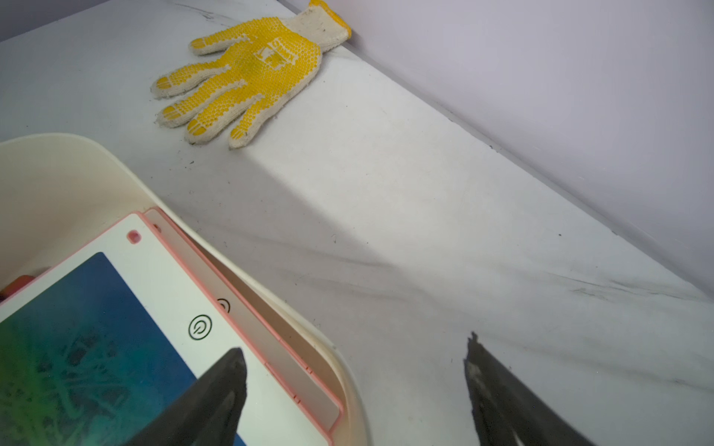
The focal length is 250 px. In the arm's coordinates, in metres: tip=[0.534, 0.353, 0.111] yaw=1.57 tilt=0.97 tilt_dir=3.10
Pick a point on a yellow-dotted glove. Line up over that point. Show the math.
Yellow-dotted glove: pixel (247, 74)
Spot straight below the gripper: (344, 364)
Offset right in the image ≈ -0.116 m
Offset up in the image ≈ 0.261 m
Image right, in the arm's axes = (cos(yaw), sin(yaw)) = (cos(1.57), sin(1.57)) = (0.001, 1.000)
Image up, in the arm's axes = (-sin(yaw), cos(yaw)) = (-1.000, 0.001)
Move = offset right × image right + offset up × image up = -0.116 × (0.001, 1.000) + 0.261 × (-1.000, 0.001) = (-0.261, -0.116) m
New position = tip + move = (0.534, 0.353) + (-0.261, -0.116) = (0.273, 0.237) m
Distance to move = √((-0.261)² + (-0.116)²) = 0.286 m
Lined up already (within 0.02 m)? 0.286 ≥ 0.02, so no
